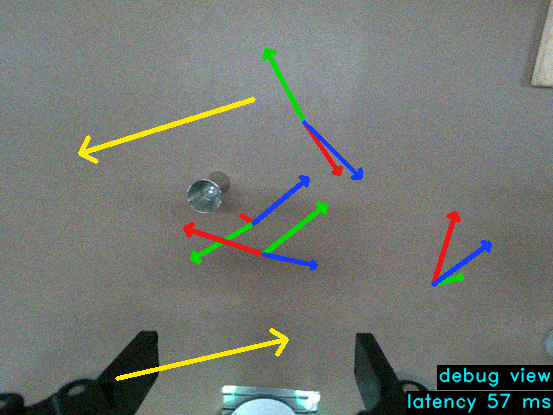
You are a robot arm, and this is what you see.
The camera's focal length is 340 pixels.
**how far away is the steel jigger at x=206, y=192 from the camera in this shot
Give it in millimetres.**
478mm

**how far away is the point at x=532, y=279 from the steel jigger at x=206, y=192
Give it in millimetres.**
628mm

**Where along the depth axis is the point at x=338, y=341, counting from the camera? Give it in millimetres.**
665mm

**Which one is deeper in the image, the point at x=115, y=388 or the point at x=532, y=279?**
the point at x=532, y=279

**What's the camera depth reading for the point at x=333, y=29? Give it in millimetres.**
516mm

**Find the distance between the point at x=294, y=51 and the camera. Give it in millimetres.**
524mm

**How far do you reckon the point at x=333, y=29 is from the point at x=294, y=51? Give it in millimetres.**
68mm

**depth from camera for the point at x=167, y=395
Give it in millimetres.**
696mm

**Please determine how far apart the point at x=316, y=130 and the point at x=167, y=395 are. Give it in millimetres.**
614mm

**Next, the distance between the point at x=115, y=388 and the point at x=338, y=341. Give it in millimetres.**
612mm

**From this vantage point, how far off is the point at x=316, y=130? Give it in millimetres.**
556mm

